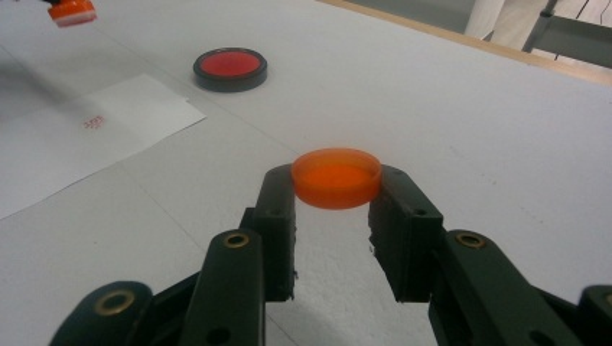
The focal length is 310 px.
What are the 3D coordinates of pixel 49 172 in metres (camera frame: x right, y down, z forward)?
(-0.165, 0.000, 0.201)

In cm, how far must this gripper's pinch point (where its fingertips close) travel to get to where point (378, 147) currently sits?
13.0

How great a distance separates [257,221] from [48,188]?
0.619 ft

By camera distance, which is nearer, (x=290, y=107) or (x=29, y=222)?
(x=29, y=222)

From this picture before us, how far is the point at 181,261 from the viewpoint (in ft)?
0.52

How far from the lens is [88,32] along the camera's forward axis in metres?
0.36

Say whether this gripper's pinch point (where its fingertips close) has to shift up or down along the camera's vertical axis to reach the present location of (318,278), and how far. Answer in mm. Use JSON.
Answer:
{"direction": "down", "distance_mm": 46}

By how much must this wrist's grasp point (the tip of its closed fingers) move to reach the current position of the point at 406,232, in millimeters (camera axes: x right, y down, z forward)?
(14, 7, -40)

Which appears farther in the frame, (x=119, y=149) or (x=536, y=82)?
(x=536, y=82)

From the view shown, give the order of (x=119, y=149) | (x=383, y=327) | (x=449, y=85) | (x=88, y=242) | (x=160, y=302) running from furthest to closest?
(x=449, y=85) → (x=119, y=149) → (x=88, y=242) → (x=383, y=327) → (x=160, y=302)

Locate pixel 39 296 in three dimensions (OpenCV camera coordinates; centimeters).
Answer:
(-12.3, 5.7, 14.4)

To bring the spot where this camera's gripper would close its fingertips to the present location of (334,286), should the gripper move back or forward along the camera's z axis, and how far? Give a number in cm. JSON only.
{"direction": "forward", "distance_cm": 4.0}

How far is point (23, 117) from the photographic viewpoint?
0.794ft

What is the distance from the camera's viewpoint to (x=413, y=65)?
1.094 ft

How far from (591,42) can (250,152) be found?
1490 millimetres

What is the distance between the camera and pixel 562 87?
310 mm

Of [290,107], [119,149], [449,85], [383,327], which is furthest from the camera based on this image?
[449,85]

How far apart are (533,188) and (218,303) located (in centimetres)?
22.7

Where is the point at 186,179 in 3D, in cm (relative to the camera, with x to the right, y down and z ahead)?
(-7.6, 0.4, 20.1)

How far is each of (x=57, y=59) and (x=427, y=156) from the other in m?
0.36

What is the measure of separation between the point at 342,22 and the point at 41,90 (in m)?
0.34

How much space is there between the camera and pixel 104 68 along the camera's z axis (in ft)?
0.99

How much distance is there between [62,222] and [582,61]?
5.349 feet

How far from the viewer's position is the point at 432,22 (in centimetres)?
151.7

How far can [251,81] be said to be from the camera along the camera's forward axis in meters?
0.28

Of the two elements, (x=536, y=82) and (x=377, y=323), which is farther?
(x=536, y=82)

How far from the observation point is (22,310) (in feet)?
0.46
